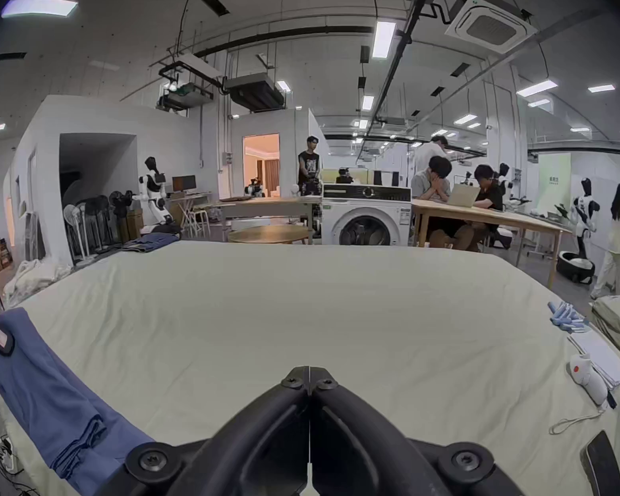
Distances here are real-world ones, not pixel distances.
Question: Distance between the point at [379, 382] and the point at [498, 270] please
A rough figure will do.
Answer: 31 in.

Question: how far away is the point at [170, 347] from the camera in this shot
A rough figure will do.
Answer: 13 in.

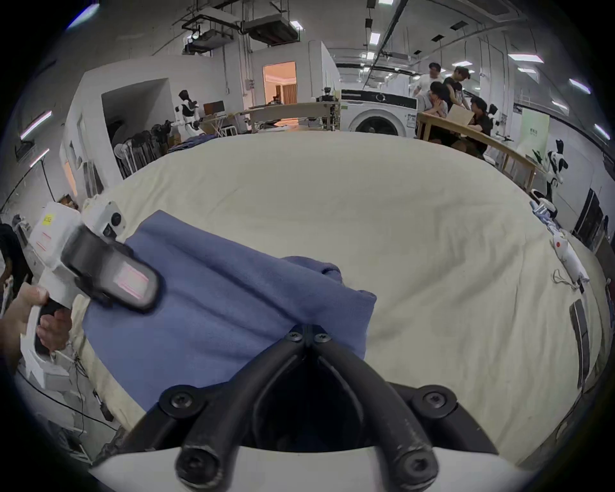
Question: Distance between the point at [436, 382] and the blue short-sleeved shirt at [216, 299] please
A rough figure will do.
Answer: 8 in.

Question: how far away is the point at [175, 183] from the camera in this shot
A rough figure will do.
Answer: 14 in.

